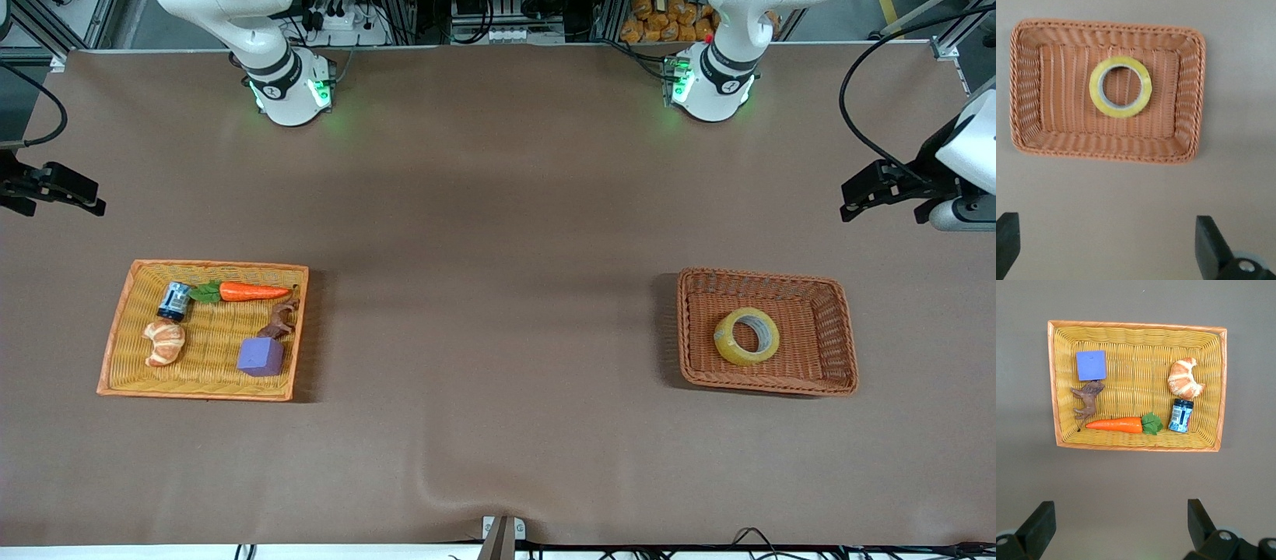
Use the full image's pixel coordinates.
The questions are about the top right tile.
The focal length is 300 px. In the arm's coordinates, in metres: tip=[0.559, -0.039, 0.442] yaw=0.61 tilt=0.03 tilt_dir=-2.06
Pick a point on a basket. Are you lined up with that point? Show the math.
Basket: pixel (1024, 91)
Spot straight below the gripper: (1128, 127)
Offset right in the image: about -0.191 m
Offset up in the image: about 0.075 m
Image right, in the arm's axes = (cos(yaw), sin(yaw)) = (cos(0.61), sin(0.61)) = (0.820, 0.573)
Image up, in the arm's axes = (-sin(yaw), cos(yaw)) = (-0.573, 0.820)
Move = offset right * image right + offset up * image up = -0.191 * (0.820, 0.573) + 0.075 * (-0.573, 0.820) = (-0.200, -0.048) m
Target = tip + move = (0.559, -0.039) + (-0.200, -0.048) = (0.359, -0.087) m
Length of the move = sqrt((-0.200)^2 + (-0.048)^2) = 0.206 m
Lined up (within 0.02 m)? 0.206 >= 0.02, so no
